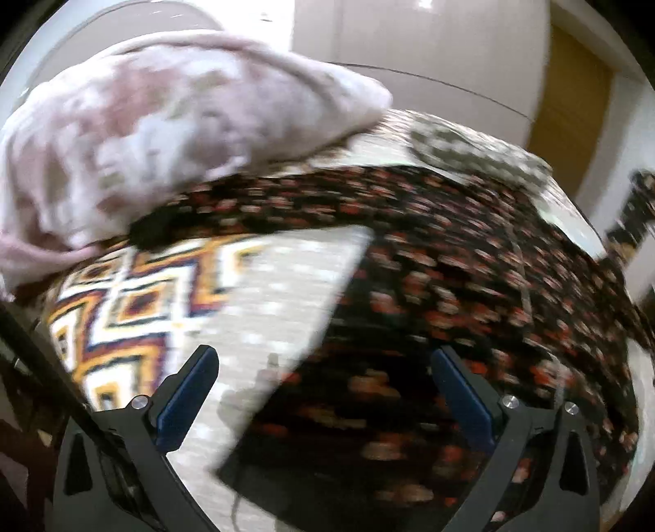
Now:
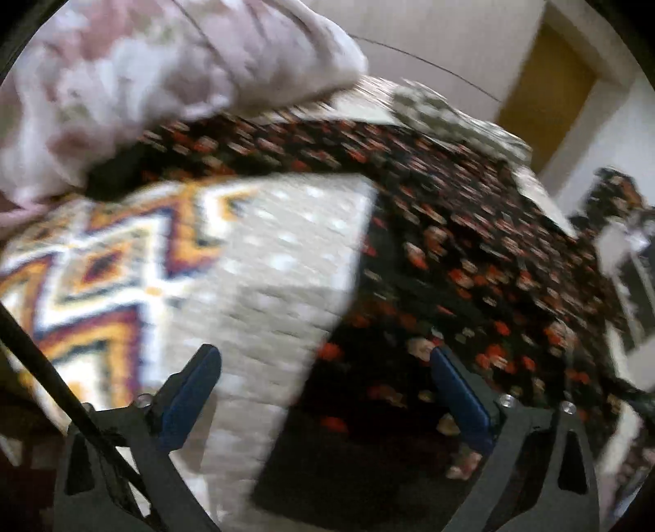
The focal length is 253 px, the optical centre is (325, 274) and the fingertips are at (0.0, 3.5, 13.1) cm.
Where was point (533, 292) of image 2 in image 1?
[527, 328]
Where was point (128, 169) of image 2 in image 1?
[162, 227]
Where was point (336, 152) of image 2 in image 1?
[334, 205]
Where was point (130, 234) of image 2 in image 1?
[164, 280]
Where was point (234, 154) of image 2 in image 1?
[247, 214]
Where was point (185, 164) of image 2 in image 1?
[208, 224]
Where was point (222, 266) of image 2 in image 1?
[228, 310]
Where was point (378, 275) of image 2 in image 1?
[343, 321]
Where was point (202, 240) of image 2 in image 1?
[217, 287]
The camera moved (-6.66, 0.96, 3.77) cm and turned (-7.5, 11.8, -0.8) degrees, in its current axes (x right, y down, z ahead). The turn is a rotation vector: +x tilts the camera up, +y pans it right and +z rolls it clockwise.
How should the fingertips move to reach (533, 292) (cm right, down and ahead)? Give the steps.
Match in image 1: (527, 328)
Lens distortion: too large to triangulate
Depth ≈ 22.6 cm
Right of the camera ≈ 25.0 cm
Down from the camera ≈ 2.2 cm
From the fingertips = (right, down, depth) − fingertips = (25.0, 2.2, 22.6) − (0.0, 3.5, 13.1) = (25.0, -1.3, 9.5) cm
Between the fingers? no
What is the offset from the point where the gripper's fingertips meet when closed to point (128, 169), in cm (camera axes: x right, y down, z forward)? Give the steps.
Match in image 1: (162, 227)
Lens distortion: too large to triangulate
Depth ≈ 19.2 cm
Right of the camera ≈ -21.3 cm
Down from the camera ≈ -11.3 cm
From the fingertips = (right, down, depth) − fingertips = (-21.3, -11.3, 19.2) − (0.0, 3.5, 13.1) = (-21.3, -14.8, 6.1) cm
Between the fingers? no
